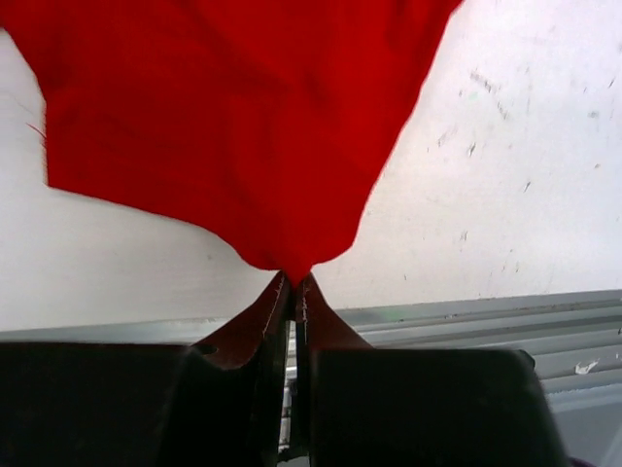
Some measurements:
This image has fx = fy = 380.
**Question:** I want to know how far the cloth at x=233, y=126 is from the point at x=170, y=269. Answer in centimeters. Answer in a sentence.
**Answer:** Measured point to point, the cloth at x=233, y=126 and the point at x=170, y=269 are 8.5 centimeters apart.

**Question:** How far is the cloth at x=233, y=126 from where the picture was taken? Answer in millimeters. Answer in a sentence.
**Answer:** The distance between the lens and the cloth at x=233, y=126 is 183 millimeters.

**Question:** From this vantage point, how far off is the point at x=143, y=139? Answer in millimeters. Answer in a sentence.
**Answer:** The range from the camera to the point at x=143, y=139 is 178 millimeters.

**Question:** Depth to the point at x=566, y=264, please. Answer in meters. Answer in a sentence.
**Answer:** Seen from the camera, the point at x=566, y=264 lies at a depth of 0.278 meters.

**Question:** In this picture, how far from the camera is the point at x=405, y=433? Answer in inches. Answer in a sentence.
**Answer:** The depth of the point at x=405, y=433 is 1.1 inches.

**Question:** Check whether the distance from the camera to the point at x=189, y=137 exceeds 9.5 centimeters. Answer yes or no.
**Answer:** yes

